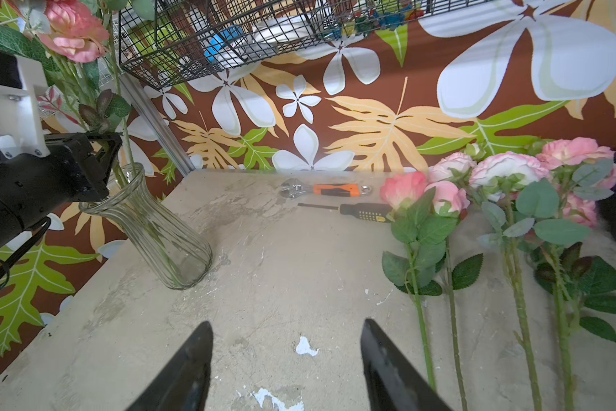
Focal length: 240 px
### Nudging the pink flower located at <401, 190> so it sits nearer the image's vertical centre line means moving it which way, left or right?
left

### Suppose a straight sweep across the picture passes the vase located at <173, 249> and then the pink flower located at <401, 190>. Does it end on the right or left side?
right

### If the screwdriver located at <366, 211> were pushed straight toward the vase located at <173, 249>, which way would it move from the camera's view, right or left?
left

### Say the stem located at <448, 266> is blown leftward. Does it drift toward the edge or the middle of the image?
the middle

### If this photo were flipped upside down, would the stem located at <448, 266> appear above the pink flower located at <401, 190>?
yes

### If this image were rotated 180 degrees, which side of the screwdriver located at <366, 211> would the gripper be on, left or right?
right

